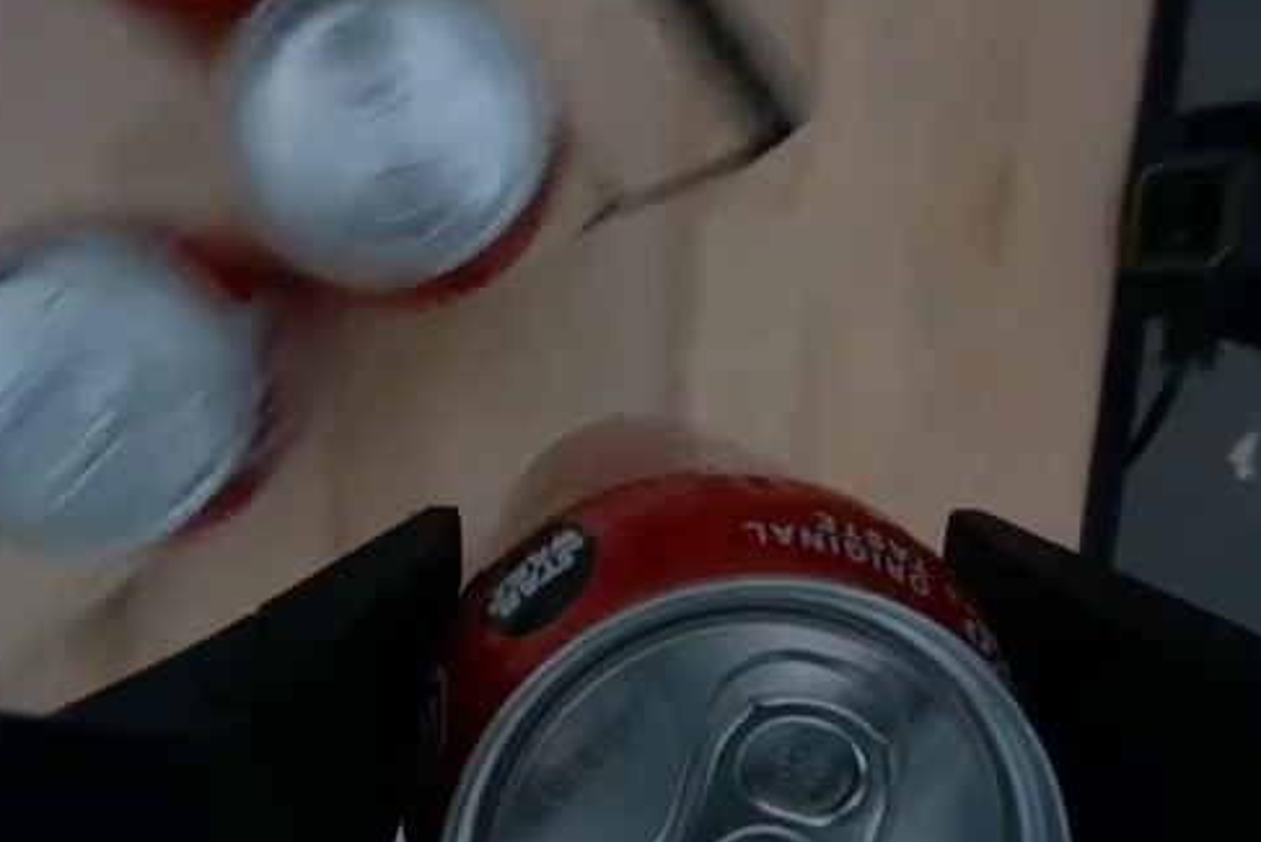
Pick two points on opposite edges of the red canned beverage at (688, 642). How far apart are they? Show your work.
Actual span ~ 5.0 cm
Endpoints: (454, 642), (993, 642)
Span in the image = 993 - 454 = 539 px
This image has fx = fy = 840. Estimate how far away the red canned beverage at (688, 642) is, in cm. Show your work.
Depth = focal length * actual span / span in the image = 840 * 5.0 / 539 = 7.8 cm
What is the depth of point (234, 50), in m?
0.14
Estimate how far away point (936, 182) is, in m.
0.35
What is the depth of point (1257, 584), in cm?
41.8
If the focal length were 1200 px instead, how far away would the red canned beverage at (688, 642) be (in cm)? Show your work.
Depth = focal length * actual span / span in the image = 1200 * 5.0 / 539 = 11.1 cm
